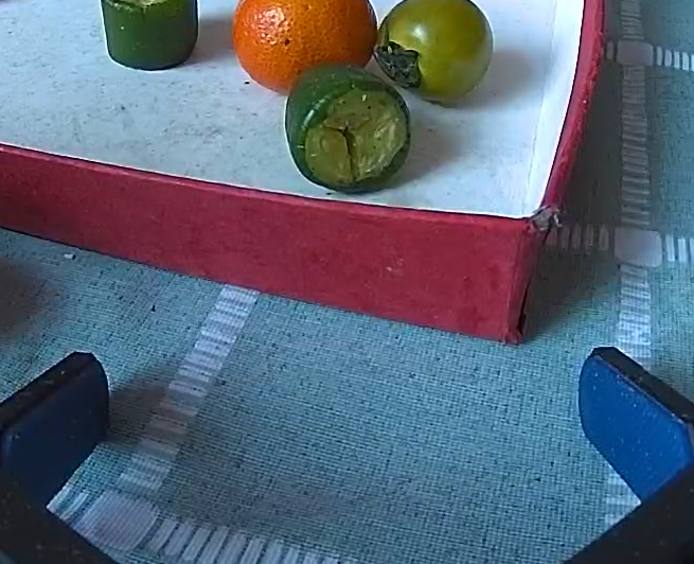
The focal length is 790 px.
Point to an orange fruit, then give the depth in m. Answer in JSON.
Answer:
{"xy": [302, 25], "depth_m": 0.217}

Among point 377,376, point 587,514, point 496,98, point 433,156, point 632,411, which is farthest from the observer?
point 496,98

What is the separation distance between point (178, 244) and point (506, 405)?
79mm

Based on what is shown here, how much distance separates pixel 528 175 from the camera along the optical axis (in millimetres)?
207

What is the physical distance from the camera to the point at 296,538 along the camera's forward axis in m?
0.136

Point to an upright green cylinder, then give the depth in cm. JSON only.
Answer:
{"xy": [148, 10], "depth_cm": 22.8}

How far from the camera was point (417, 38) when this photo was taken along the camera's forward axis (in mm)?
214

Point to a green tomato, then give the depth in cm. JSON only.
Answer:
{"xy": [436, 47], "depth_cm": 21.4}

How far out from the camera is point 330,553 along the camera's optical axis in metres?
0.134

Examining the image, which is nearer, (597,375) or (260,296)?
(597,375)

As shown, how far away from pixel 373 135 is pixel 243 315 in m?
0.057

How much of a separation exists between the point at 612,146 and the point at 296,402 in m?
0.124

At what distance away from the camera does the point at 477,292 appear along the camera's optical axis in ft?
0.523

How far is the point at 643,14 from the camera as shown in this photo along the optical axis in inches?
11.14

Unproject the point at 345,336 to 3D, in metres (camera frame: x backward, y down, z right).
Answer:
(-0.171, 0.012, 0.000)

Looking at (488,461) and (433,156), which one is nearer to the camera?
(488,461)

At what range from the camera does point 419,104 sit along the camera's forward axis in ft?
0.757

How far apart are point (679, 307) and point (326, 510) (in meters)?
0.094

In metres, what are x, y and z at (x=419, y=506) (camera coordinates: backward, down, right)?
(-0.141, 0.041, 0.013)

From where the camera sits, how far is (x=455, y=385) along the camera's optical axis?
161mm

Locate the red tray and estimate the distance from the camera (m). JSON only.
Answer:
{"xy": [181, 226], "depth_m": 0.169}
